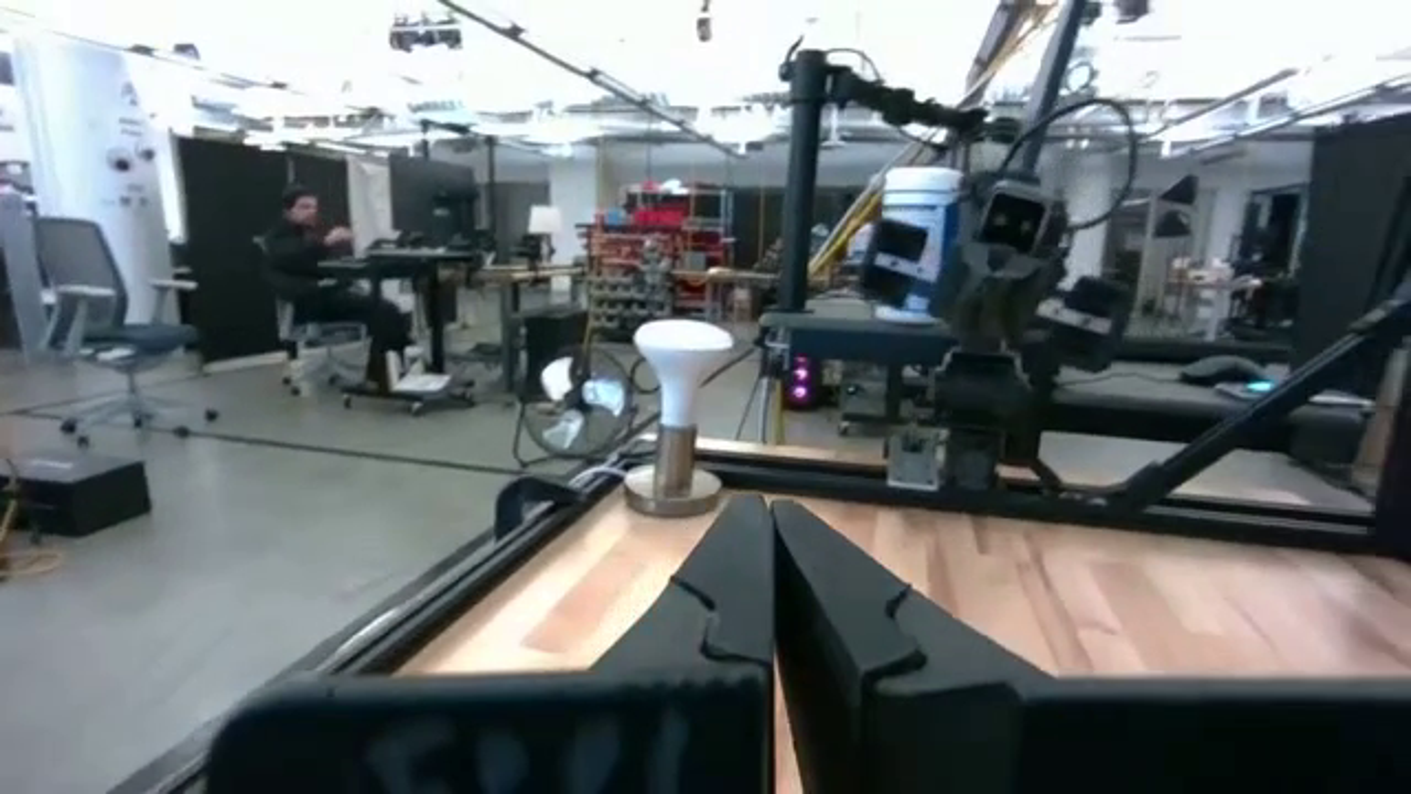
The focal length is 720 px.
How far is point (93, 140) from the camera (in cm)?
411.9
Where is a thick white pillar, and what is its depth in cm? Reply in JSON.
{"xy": [91, 124], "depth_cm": 410.5}
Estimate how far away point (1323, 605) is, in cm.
53.9
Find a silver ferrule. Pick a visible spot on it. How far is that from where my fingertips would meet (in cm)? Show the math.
Where the fingertips would meet: at (778, 528), depth: about 11.0 cm
Silver ferrule: at (673, 437), depth: about 69.5 cm
Ahead = object depth - fingertip depth = 69.5 - 11.0 = 58.5 cm
Right of the fingertips: about -4.7 cm
Down from the fingertips: about 1.4 cm
Distance = sqrt(ahead^2 + right^2 + down^2) = sqrt(58.5^2 + (-4.7)^2 + 1.4^2) = 58.7 cm
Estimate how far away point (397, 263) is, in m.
4.20
